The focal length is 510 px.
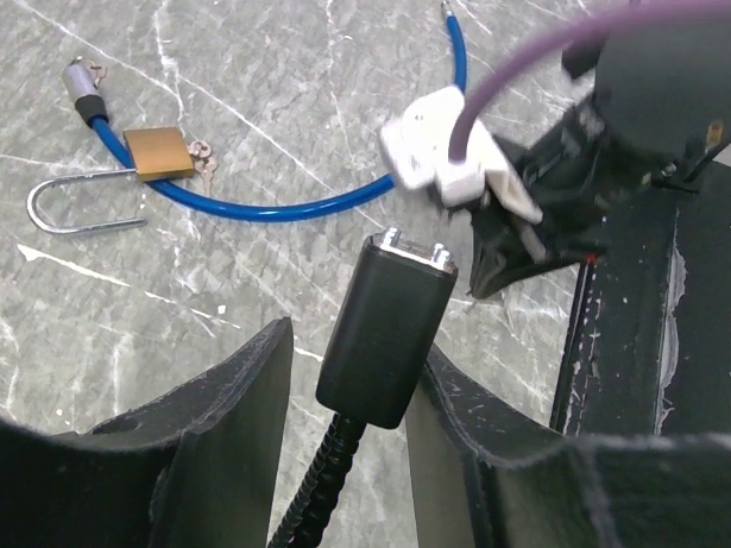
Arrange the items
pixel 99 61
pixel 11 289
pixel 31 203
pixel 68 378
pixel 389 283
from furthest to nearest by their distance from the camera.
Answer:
1. pixel 99 61
2. pixel 31 203
3. pixel 11 289
4. pixel 68 378
5. pixel 389 283

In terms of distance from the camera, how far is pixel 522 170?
0.907ft

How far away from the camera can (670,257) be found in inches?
16.86

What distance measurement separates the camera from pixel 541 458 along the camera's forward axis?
0.041 metres

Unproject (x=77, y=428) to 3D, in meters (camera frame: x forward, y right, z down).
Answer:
(0.347, -0.195, 0.105)

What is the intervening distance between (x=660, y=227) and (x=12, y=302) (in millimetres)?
531

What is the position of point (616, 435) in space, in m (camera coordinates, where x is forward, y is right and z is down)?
(0.358, 0.177, 0.114)

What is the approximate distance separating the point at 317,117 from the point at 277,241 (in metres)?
0.142

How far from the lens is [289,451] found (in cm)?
34.6

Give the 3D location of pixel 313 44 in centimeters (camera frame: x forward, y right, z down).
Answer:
(53.7, -5.5, -24.0)

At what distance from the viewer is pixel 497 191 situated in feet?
0.791

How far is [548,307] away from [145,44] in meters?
0.470

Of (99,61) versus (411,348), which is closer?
(411,348)

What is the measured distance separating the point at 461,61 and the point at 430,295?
19.21 inches

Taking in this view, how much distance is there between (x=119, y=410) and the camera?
35.3cm

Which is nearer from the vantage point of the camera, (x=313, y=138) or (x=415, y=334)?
(x=415, y=334)

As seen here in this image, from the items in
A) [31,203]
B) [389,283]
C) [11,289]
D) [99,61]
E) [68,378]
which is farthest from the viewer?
[99,61]

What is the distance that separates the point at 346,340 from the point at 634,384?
348 millimetres

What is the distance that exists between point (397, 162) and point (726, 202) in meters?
0.387

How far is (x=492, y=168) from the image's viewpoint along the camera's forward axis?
22.6 cm

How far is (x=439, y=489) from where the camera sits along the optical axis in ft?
0.245

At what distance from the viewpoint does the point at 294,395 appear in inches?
14.34

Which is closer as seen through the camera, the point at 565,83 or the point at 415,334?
the point at 415,334
